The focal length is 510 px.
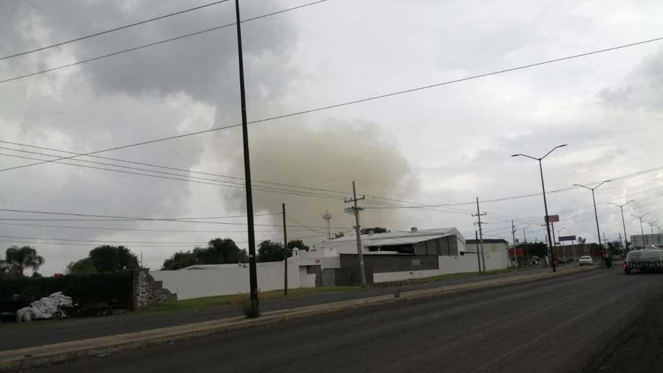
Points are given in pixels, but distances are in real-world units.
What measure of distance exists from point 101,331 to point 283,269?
4033cm

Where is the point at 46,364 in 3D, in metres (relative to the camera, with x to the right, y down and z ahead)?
(-6.20, 3.87, 11.16)

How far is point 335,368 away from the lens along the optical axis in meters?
8.73

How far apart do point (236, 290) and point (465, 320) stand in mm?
43059

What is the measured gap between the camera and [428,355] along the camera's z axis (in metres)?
9.44

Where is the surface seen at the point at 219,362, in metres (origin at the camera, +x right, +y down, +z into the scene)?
(-2.21, 3.46, 10.07)

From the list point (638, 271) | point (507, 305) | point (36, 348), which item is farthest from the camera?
point (638, 271)

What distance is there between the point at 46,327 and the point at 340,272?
145 feet

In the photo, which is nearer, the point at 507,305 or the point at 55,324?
the point at 507,305

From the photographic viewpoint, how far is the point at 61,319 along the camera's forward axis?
3338 cm

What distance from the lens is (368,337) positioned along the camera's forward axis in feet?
40.2

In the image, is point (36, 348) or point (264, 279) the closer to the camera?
point (36, 348)

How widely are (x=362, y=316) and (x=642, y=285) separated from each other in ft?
52.3

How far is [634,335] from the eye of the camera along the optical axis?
35.4 feet

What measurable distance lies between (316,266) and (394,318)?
48229mm

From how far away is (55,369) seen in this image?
10.7m

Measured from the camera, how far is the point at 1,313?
33.6m

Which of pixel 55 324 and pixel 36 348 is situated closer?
pixel 36 348

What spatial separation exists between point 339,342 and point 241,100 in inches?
432

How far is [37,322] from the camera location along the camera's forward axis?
105ft

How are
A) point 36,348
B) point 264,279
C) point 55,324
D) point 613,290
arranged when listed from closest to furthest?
1. point 36,348
2. point 613,290
3. point 55,324
4. point 264,279

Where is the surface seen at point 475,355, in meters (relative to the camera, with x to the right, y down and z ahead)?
(2.58, 3.04, 9.19)

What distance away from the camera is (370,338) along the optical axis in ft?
39.5
